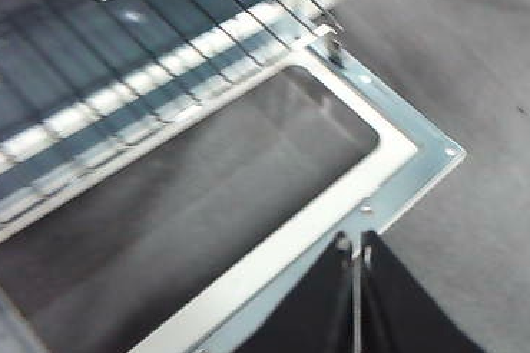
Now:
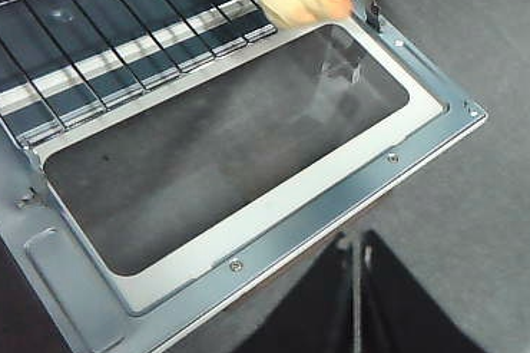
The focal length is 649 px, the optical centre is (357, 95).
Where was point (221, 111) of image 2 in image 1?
[180, 171]
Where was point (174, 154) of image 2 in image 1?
[130, 227]
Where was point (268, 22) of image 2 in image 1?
[219, 72]
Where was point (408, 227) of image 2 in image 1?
hidden
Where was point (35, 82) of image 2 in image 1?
out of view
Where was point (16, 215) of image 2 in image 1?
out of view
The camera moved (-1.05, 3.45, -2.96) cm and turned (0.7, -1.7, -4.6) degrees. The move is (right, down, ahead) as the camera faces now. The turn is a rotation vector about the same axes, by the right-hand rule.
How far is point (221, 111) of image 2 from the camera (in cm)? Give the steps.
Match in image 1: (180, 171)
Lens distortion: small
Without the rotation = (180, 171) rotated by (-0.7, 1.7, 4.6) degrees = (194, 165)
Shift in y = 165 - 111 = 54 px
Pixels from centre = 165 - 95 = 70 px
Depth = (focal length * move down - pixels from centre * move ahead) / shift = (649 * 3.45 - 70 * (-2.96)) / 54 = (2239.05 - (-207.2)) / 54 = 2446.25 / 54 = 45.3 cm
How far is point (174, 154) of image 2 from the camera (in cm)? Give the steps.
Match in image 1: (130, 227)
Lens distortion: small
Without the rotation = (130, 227) rotated by (-0.7, 1.7, 4.6) degrees = (141, 216)
Shift in y = 216 - 154 = 62 px
Pixels from centre = 216 - 95 = 121 px
Depth = (focal length * move down - pixels from centre * move ahead) / shift = (649 * 3.45 - 121 * (-2.96)) / 62 = (2239.05 - (-358.16)) / 62 = 2597.21 / 62 = 41.9 cm
